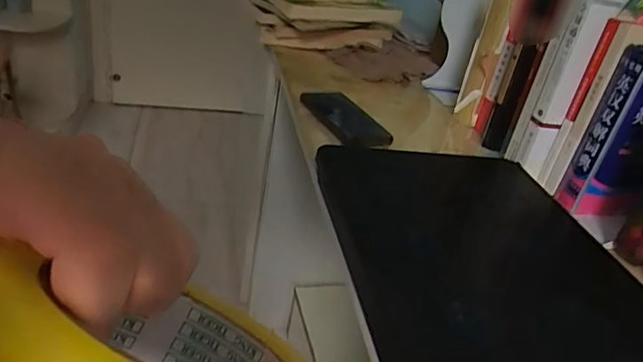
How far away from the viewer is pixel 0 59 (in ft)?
5.42

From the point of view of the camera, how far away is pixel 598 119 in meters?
0.55

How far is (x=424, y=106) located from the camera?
0.88 metres

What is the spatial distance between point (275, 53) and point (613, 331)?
29.04 inches

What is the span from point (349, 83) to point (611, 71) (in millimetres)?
453

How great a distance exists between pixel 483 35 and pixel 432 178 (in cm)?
25.6

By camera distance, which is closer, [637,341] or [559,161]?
[637,341]

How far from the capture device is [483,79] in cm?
73.6

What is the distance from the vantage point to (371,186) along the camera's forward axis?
1.832ft

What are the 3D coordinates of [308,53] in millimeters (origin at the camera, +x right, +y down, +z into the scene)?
(-24, -242, 981)

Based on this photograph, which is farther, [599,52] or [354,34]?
[354,34]

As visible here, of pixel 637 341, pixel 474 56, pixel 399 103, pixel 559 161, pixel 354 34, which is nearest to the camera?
pixel 637 341

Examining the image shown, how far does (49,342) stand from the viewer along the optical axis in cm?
12.1

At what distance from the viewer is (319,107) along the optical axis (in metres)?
0.74

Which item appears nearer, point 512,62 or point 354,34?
point 512,62

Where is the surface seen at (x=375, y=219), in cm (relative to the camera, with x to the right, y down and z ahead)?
(5.7, 4.1, 55.1)

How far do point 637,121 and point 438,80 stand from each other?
0.42 metres

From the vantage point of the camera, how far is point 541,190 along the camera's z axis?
2.010 ft

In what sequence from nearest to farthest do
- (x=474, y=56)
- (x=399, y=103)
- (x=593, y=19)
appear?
(x=593, y=19) < (x=474, y=56) < (x=399, y=103)

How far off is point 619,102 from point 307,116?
36.9cm

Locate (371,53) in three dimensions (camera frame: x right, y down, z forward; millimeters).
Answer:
(92, -233, 943)

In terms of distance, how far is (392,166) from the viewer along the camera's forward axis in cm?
57.4

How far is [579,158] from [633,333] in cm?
22.0
